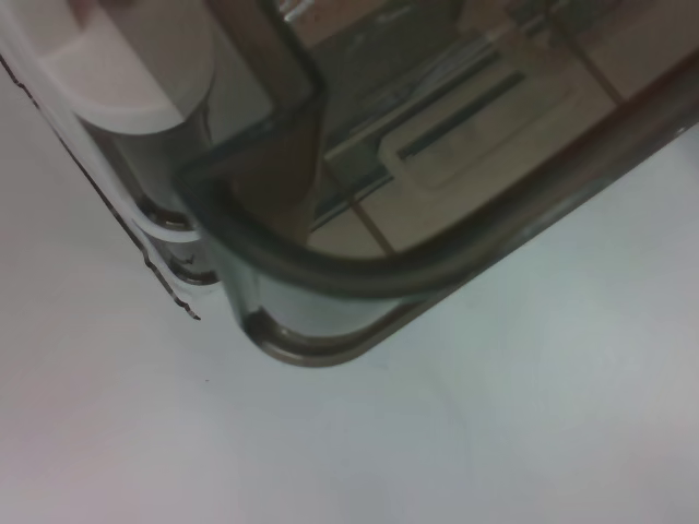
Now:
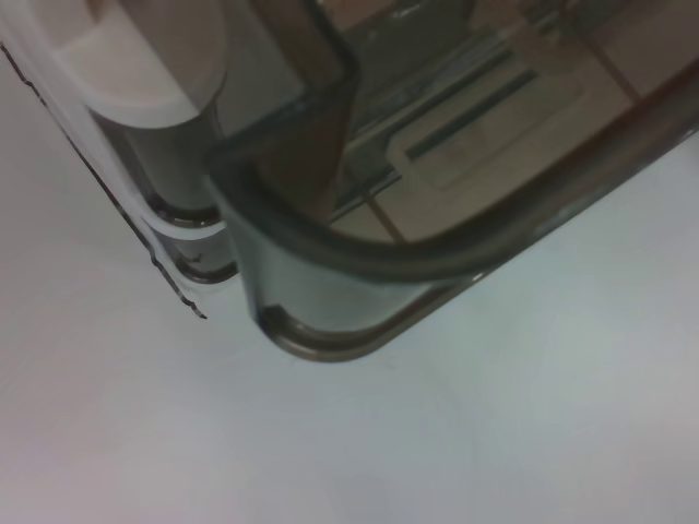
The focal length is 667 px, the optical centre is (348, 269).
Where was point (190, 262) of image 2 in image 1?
[183, 264]
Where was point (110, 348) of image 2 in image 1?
[105, 350]
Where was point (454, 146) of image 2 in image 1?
[446, 147]
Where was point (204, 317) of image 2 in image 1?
[198, 318]
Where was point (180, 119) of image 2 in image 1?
[166, 125]
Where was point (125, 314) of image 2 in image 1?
[119, 316]
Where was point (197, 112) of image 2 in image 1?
[182, 119]
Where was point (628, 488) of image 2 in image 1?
[621, 485]
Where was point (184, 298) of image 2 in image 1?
[177, 299]
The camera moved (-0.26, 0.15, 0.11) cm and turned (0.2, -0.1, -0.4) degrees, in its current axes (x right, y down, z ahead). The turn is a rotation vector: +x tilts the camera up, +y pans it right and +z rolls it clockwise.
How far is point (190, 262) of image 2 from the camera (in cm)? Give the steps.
In image 1: (183, 264)
Lens distortion: small
Corrected for the turn = (183, 264) rotated by (-0.2, 0.1, 0.4) degrees = (184, 265)
Disparity in x = 184 - 190 = -6 px, too small to triangulate
Depth ≈ 30.1 cm
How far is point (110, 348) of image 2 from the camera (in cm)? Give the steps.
In image 1: (105, 350)
Lens distortion: small
Corrected for the turn = (105, 350) rotated by (-0.2, 0.1, 0.4) degrees = (106, 351)
Disparity in x = 106 - 110 = -4 px, too small to triangulate
Depth ≈ 32.7 cm
